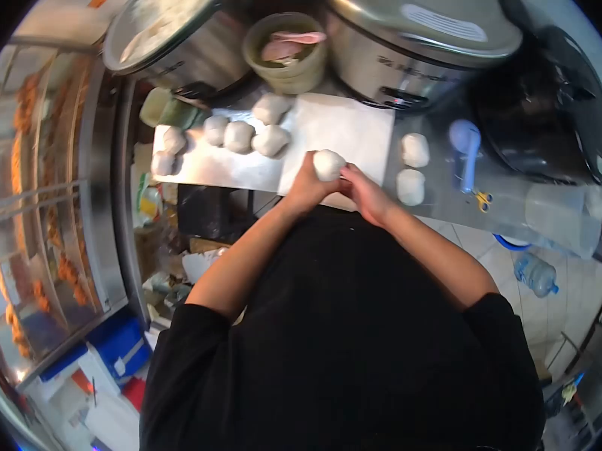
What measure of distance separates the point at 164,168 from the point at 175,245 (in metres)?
1.08

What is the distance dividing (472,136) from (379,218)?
39.8 cm

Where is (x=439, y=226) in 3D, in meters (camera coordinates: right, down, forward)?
(0.946, 0.000, 1.382)

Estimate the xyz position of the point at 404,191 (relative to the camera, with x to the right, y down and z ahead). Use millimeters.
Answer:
(253, -85, 523)

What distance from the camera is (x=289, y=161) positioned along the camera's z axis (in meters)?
0.59

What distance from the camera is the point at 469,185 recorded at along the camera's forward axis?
1.635 feet

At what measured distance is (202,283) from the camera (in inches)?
13.66

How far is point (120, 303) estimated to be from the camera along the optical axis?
2.552 ft

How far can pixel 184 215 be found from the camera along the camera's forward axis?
3.702ft

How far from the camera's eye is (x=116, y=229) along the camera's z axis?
732 millimetres

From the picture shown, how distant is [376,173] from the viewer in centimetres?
56.3

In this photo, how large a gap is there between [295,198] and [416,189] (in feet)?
1.02

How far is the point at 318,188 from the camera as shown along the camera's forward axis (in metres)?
0.43

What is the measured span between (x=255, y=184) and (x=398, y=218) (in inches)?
15.79

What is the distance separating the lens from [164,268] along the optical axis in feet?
4.75

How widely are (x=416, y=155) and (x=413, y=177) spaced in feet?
0.19

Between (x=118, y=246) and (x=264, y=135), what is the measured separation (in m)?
0.78

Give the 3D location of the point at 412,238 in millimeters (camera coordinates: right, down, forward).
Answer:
(187, 21, 357)
